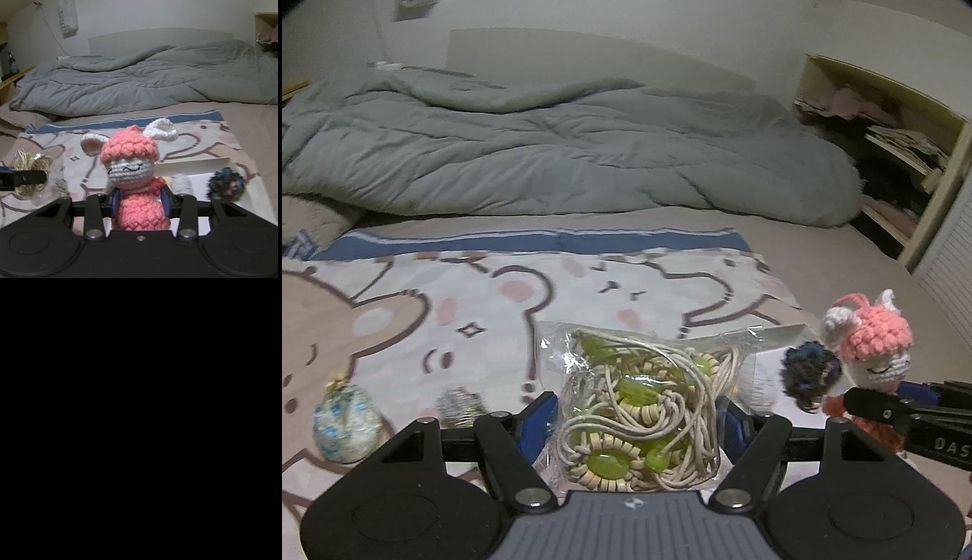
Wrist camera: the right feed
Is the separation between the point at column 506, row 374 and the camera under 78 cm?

Yes.

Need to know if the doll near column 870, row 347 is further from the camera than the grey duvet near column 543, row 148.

No.

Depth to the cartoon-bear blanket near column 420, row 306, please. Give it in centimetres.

Around 41.0 cm.

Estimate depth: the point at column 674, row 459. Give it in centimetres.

11.4 cm or so.

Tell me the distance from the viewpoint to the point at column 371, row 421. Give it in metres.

It's 0.259 m away.

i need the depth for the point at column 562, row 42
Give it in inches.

Estimated at 36.3 in.

